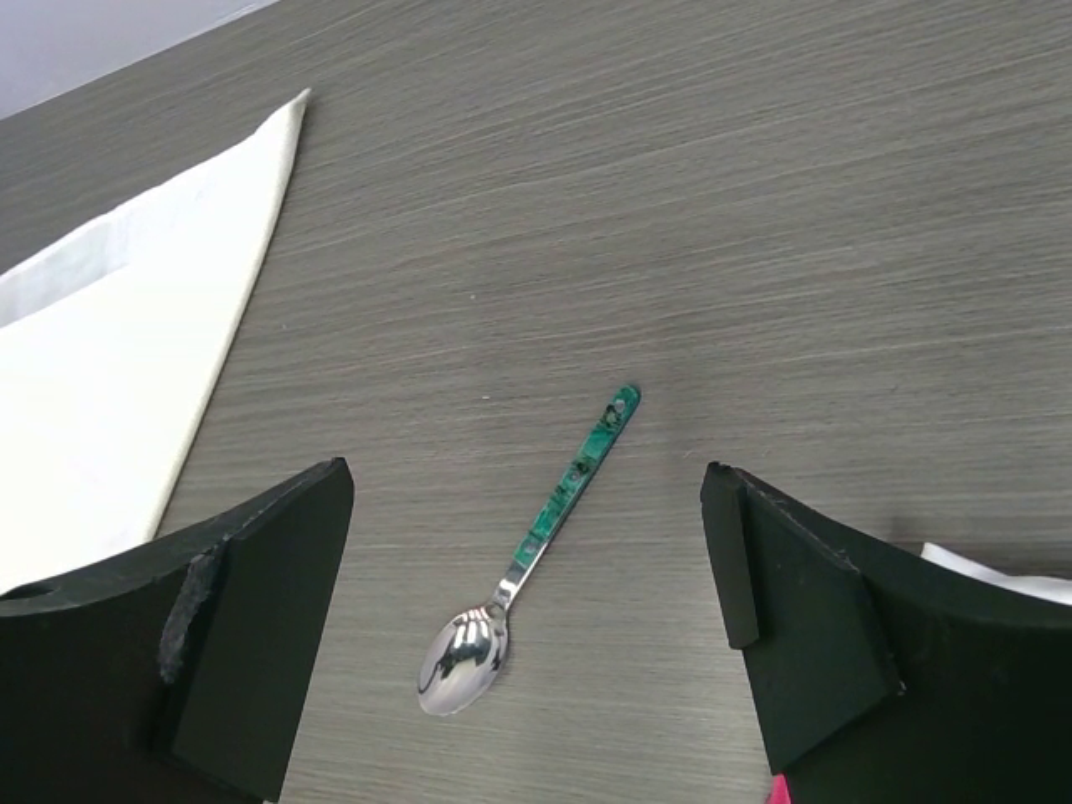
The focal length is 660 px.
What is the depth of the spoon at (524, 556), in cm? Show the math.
Actual size ≈ 20.9 cm
Endpoints: (430, 714), (628, 385)
Size in pixels = √((628 - 430)² + (714 - 385)²) = 384 px
Depth = focal length · actual size / size in pixels = 660 · 20.9 / 384 = 35.9 cm
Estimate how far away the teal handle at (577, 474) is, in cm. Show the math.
Actual size ≈ 11.6 cm
Endpoints: (520, 564), (634, 387)
Size in pixels = √((634 - 520)² + (564 - 387)²) = 211 px
Depth = focal length · actual size / size in pixels = 660 · 11.6 / 211 = 36.3 cm
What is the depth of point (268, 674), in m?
0.11
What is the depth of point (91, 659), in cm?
6.5
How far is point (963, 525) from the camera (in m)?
0.29
